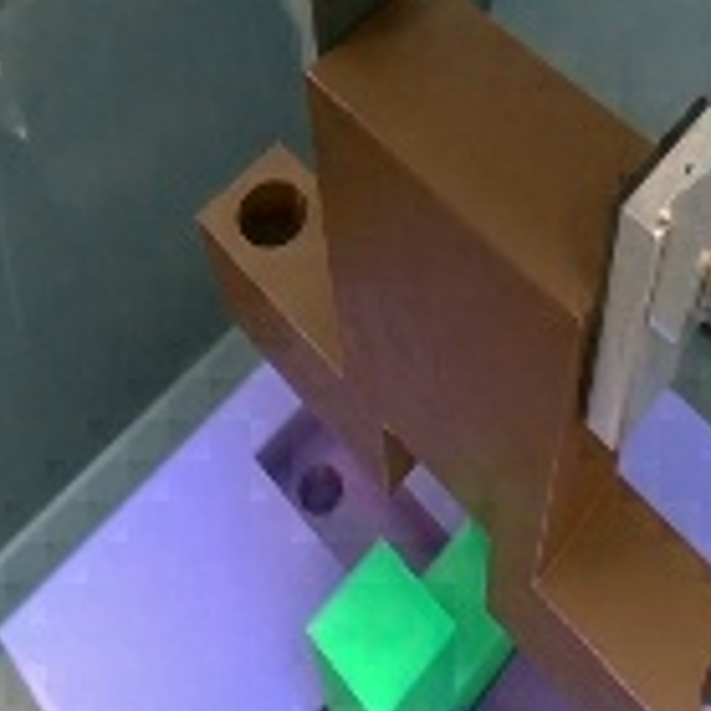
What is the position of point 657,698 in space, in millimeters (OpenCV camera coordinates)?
(62, 53, 155)

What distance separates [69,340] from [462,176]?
270 millimetres

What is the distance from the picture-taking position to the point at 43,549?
1.186 feet

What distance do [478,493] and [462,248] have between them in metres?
0.06

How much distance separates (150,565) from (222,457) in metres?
0.04

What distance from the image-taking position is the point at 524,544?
0.536 ft

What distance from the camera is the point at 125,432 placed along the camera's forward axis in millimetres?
388

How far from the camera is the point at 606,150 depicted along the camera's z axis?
0.13 meters

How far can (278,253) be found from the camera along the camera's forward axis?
219 mm

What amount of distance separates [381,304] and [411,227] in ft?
0.09

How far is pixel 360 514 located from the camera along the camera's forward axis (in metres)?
0.32

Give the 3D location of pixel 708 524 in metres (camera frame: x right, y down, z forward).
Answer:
(0.131, 0.047, 0.282)

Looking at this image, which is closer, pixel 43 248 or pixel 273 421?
pixel 273 421

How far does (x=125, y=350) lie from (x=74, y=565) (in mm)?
99

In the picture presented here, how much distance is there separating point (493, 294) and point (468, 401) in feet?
0.09

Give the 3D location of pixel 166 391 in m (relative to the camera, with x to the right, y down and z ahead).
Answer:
(-0.090, 0.014, 0.398)

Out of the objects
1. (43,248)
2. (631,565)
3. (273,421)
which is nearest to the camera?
(631,565)

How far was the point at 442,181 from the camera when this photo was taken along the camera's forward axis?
12.7cm

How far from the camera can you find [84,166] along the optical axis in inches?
13.40

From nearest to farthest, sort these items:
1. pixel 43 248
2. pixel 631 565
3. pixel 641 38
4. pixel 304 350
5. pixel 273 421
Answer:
1. pixel 631 565
2. pixel 304 350
3. pixel 273 421
4. pixel 43 248
5. pixel 641 38

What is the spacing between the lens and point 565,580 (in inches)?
6.66

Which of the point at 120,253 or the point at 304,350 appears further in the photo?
the point at 120,253

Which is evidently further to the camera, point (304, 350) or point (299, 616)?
point (299, 616)
